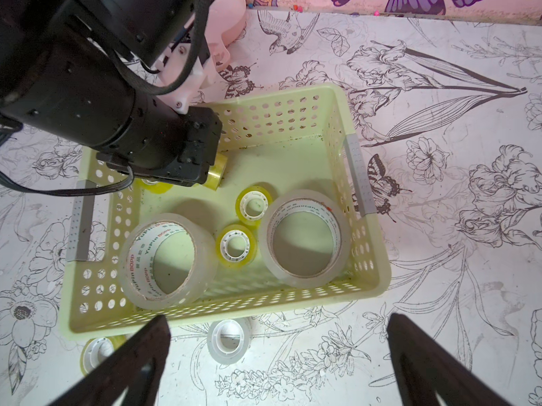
How far away does the wide tape roll at x=168, y=260 sit from the point where this was shot?
0.298 meters

I'd like the distance from the camera to pixel x=295, y=335.
0.263 meters

distance from pixel x=535, y=247 to the wide tape roll at x=168, y=260?
0.442 meters

quick q: pixel x=465, y=45 under 0.2 meters from the cam? Yes or no?
no

Which would the camera see as farther away: pixel x=539, y=81 or pixel x=158, y=22?
pixel x=539, y=81

Give me the range from the camera to pixel x=535, y=247.
0.257 meters

